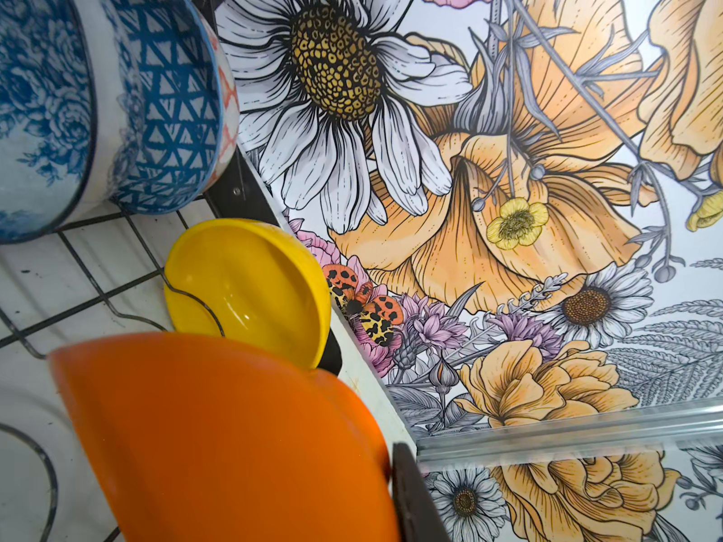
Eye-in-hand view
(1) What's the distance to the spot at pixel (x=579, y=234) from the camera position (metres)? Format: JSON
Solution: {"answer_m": 0.343}
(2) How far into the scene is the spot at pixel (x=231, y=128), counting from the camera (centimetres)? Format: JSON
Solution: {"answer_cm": 17.1}
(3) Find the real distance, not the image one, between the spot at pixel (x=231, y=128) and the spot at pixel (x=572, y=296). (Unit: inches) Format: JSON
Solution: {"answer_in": 16.1}
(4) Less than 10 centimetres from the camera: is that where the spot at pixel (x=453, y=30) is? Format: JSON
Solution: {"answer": false}
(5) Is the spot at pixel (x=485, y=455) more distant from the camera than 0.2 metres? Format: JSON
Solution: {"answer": true}
